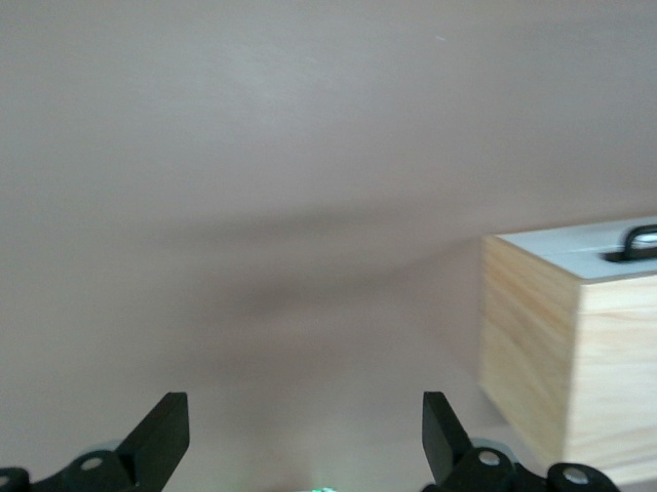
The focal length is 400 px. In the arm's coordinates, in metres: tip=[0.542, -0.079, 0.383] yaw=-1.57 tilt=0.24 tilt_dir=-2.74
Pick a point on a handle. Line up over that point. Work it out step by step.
Handle: pixel (639, 242)
Where the gripper would land: (296, 210)
Gap right in the image ~ 0.363 m
Gap up in the image ~ -0.015 m
Image right, in the arm's axes = (cos(yaw), sin(yaw)) = (cos(-1.57), sin(-1.57)) = (0.001, -1.000)
Image up, in the arm's axes = (-sin(yaw), cos(yaw)) = (1.000, 0.001)
Move = gap right * image right + gap up * image up = 0.363 * (0.001, -1.000) + (-0.015) * (1.000, 0.001) = (-0.015, -0.363) m
Target = tip + move = (0.542, -0.079) + (-0.015, -0.363) = (0.527, -0.442) m
Distance to move = sqrt((-0.015)**2 + (-0.363)**2) = 0.363 m
Already lined up (within 0.02 m)? 0.363 >= 0.02, so no
